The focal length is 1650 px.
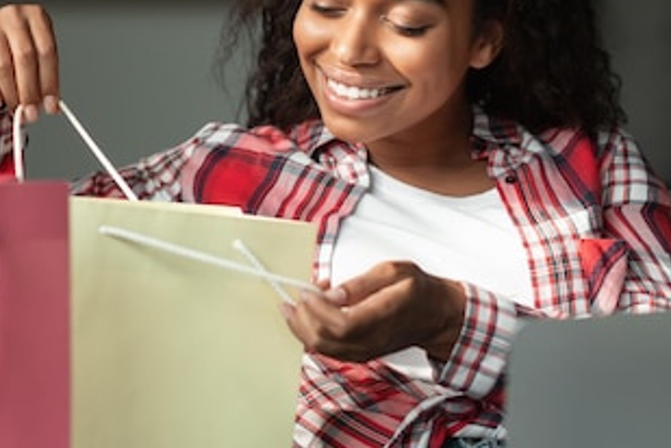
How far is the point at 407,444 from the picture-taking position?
4.70 feet

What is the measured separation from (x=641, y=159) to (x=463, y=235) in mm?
210

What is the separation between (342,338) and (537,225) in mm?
471

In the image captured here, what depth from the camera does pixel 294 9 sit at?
5.28 ft

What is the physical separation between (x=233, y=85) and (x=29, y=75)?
1963 millimetres

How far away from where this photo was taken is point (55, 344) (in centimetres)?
98

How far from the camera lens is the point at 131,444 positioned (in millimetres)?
1104

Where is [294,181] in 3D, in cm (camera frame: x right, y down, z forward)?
(-4, -4, 152)

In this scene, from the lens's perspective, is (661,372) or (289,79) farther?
(289,79)

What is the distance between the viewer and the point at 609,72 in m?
1.70

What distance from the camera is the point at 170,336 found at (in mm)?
1106

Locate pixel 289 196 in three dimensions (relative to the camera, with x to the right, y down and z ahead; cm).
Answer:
(-4, -2, 151)

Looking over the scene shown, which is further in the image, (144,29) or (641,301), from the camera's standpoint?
(144,29)

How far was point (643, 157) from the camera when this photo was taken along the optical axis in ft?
5.23

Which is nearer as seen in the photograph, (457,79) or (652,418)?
(652,418)

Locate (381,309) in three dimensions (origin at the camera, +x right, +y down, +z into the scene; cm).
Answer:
(3, 6, 109)

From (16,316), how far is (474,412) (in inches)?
23.1

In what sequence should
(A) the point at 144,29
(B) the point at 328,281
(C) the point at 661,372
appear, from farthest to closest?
(A) the point at 144,29 → (B) the point at 328,281 → (C) the point at 661,372

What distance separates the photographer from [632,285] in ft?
4.85

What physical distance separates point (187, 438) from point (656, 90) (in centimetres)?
661

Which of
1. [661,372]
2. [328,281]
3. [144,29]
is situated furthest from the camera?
[144,29]

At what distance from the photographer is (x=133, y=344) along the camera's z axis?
3.59 feet

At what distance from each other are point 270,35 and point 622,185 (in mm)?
377
